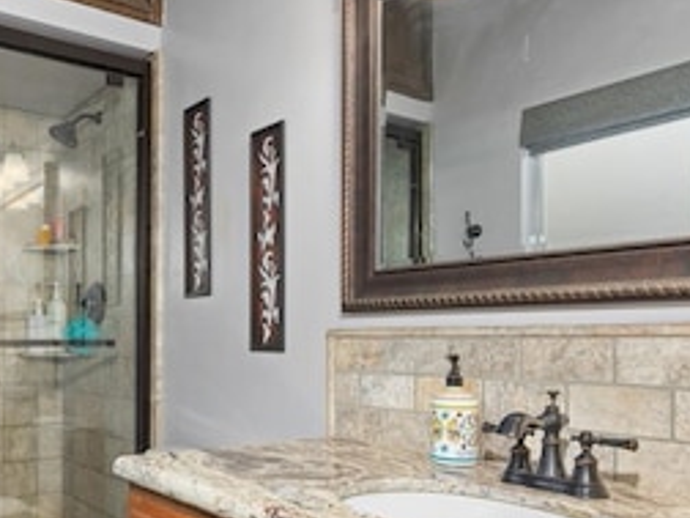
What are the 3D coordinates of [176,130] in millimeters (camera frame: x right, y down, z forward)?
(-611, -444, 2278)

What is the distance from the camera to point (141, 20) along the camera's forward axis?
2345 millimetres

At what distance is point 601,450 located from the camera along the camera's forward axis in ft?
4.09

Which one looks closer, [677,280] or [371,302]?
[677,280]

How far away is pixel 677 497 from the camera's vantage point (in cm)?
114

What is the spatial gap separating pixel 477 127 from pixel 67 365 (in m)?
1.79

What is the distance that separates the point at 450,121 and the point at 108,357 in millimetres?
1541

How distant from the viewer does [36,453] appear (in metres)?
2.38

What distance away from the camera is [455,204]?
59.5 inches

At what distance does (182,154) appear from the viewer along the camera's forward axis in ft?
7.34

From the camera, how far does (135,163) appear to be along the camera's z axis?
2.38 m

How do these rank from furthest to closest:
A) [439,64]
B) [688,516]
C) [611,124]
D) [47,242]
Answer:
[47,242] > [439,64] > [611,124] > [688,516]

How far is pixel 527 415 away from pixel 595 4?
2.42 feet

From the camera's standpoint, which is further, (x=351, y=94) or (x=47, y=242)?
(x=47, y=242)

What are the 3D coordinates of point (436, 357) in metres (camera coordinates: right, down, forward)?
(0.17, 0.22, 1.48)

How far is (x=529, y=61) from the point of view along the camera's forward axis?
1.45 m

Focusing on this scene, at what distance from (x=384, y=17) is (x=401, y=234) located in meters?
0.52

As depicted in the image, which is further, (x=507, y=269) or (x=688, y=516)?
(x=507, y=269)

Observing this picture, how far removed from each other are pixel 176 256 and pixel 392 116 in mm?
950

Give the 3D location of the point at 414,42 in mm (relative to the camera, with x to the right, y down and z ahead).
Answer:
(122, -471, 1624)

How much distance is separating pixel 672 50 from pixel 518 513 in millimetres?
785

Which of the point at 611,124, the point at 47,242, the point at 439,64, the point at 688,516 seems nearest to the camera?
the point at 688,516

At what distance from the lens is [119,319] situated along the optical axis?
2357 millimetres
